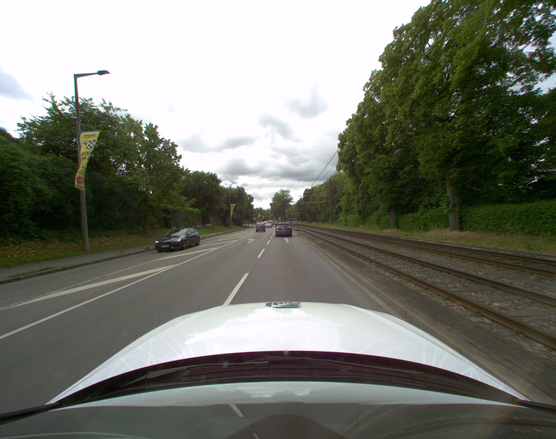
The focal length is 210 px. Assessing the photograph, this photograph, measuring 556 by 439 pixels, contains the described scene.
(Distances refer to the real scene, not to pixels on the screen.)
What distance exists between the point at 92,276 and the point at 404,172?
23.4 m

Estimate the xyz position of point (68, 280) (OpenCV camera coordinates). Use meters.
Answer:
(-6.70, 1.94, 6.93)

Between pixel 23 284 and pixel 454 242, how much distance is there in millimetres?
18474

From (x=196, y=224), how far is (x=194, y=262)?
3202 cm

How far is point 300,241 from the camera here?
16665mm

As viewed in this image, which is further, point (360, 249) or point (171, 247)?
point (171, 247)

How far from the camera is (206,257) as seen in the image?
9847 millimetres

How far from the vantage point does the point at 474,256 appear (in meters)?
8.75

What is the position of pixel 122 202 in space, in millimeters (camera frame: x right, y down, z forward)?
(-13250, -1458, 18497)

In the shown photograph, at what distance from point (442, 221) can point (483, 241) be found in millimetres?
5520

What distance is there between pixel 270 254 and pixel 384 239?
36.7 feet

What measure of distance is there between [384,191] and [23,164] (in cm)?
2489

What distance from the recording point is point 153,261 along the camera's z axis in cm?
996

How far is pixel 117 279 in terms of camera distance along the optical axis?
652 cm

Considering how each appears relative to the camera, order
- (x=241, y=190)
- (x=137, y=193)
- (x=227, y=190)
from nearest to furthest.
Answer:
(x=137, y=193) → (x=241, y=190) → (x=227, y=190)

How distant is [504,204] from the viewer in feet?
39.5

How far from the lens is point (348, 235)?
22.2 metres

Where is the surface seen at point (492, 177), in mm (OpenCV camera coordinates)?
(13809, -2672, 13675)

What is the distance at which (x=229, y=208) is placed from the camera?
2427 inches

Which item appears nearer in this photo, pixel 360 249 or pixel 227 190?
pixel 360 249

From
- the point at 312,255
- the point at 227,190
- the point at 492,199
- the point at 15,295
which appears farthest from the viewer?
the point at 227,190

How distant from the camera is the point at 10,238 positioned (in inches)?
434

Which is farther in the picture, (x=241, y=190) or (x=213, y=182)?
(x=241, y=190)
